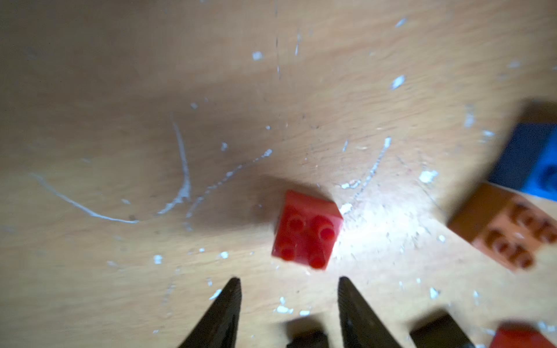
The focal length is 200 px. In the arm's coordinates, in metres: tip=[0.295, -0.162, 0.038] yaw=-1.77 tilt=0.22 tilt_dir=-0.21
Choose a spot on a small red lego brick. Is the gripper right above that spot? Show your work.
Small red lego brick: pixel (306, 230)
Spot straight below the gripper: (284, 244)
Gap right in the image ≈ 0.011 m
Gap up in the image ≈ 0.021 m
Image right, in the arm's axes = (cos(yaw), sin(yaw)) = (cos(-1.77), sin(-1.77)) = (-0.198, -0.980)
Image up, in the arm's axes = (-sin(yaw), cos(yaw)) = (0.980, -0.198)
Move = gap right * image right + gap up * image up = 0.011 * (-0.198, -0.980) + 0.021 * (0.980, -0.198) = (0.018, -0.015) m
New position = tip + move = (0.295, -0.162) + (0.018, -0.015) = (0.313, -0.177) m
Length of the move = sqrt(0.018^2 + (-0.015)^2) = 0.023 m
Lined up (within 0.02 m)? 0.023 >= 0.02, so no
